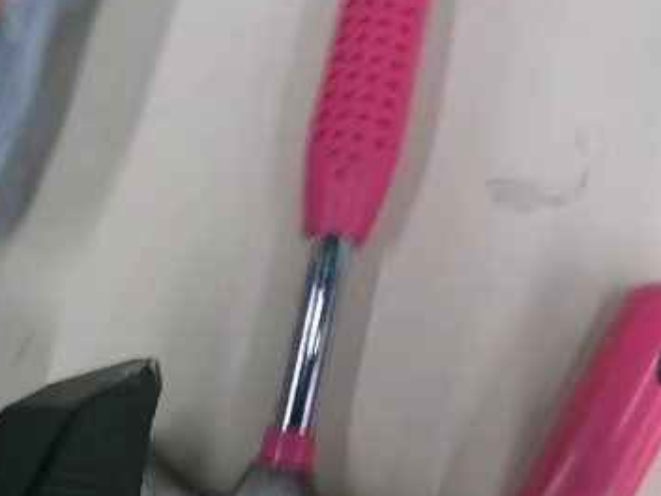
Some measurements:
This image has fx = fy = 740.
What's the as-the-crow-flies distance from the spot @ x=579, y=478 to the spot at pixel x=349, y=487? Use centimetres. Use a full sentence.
The 3D distance between the spot @ x=579, y=478 and the spot at pixel x=349, y=487 comes to 4.9 cm.
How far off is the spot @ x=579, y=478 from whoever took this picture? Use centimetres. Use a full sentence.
The distance from the camera to the spot @ x=579, y=478 is 13.9 cm.
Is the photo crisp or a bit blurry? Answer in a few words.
A bit blurry
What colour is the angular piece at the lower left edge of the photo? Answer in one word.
Black
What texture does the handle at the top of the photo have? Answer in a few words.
Rows of small dimples
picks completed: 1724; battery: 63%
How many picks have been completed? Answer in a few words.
1724 picks
